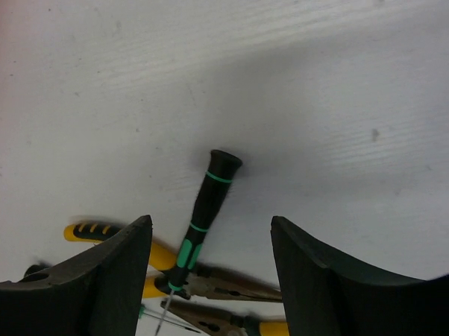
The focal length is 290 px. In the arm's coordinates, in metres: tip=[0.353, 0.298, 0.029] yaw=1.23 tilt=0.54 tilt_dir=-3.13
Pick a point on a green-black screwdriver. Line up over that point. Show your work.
Green-black screwdriver: pixel (203, 212)
Spot straight below the gripper: (220, 203)
Error right in the image ≈ -0.010 m
Error up in the image ≈ -0.007 m
Image right, in the arm's axes = (cos(yaw), sin(yaw)) = (cos(1.23), sin(1.23)) = (0.334, 0.942)
Image up, in the arm's axes = (-sin(yaw), cos(yaw)) = (-0.942, 0.334)
Move = error right × image right + error up × image up = -0.010 × (0.334, 0.942) + (-0.007) × (-0.942, 0.334) = (0.003, -0.012) m
New position = tip + move = (0.353, 0.298) + (0.003, -0.012) = (0.356, 0.286) m
Length of the move = √(0.003² + (-0.012)²) = 0.012 m
Lined up already (within 0.02 m)? 0.012 < 0.02, so yes
